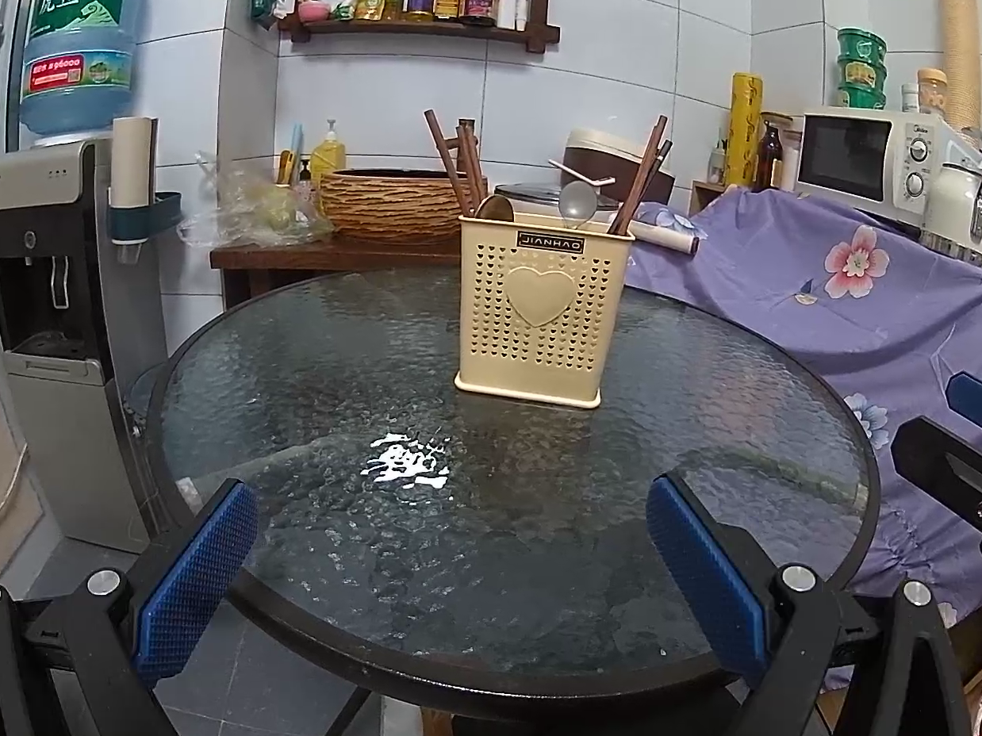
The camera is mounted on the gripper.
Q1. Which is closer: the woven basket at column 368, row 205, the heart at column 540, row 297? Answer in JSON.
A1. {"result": "heart"}

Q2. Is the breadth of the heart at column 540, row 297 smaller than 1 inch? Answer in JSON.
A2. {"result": false}

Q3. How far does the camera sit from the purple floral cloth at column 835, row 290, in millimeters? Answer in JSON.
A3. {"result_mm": 740}

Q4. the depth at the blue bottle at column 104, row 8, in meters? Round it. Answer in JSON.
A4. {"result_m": 0.58}

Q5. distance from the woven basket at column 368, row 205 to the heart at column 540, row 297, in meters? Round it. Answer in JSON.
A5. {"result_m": 0.65}

